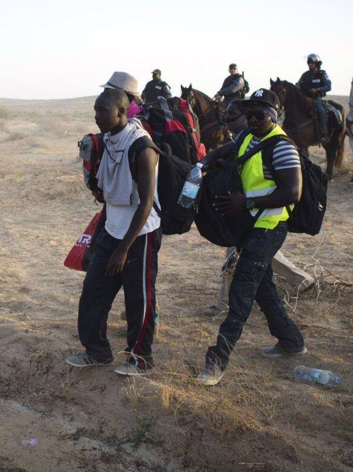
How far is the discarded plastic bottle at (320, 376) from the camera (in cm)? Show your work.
Endpoints: (293, 372), (341, 381)
Real span ≈ 34.6 cm
Apparent span = √((341 - 293)² + (381 - 372)²) = 49 px
Focal length ≈ 630 px
Distance from the camera = focal length × real span / apparent span = 630 × 34.6 / 49 = 444.9 cm
